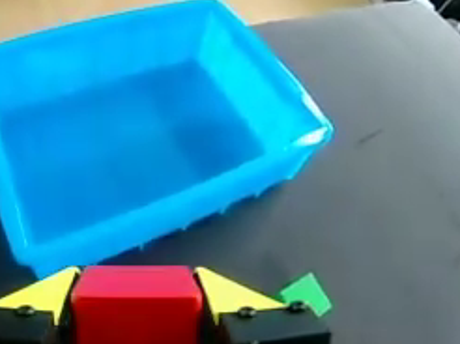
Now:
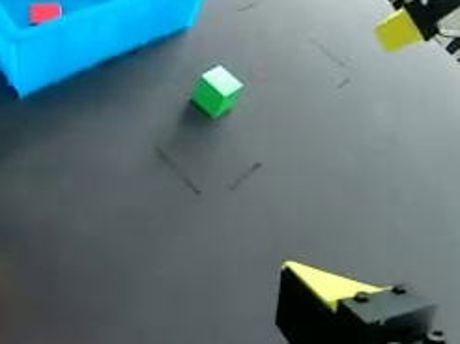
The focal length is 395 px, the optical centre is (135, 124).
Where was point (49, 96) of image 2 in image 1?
hidden
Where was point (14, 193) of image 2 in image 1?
out of view
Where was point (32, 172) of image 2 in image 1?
out of view
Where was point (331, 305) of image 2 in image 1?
on the gripper
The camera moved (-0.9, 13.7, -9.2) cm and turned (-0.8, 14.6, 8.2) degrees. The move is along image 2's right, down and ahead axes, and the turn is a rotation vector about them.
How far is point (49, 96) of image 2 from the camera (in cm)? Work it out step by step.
Same point in image 1: hidden, so can't triangulate
Depth by eye ≈ 33.0 cm
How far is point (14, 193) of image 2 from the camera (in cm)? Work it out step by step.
Same point in image 1: out of view, so can't triangulate
Depth by eye ≈ 26.8 cm
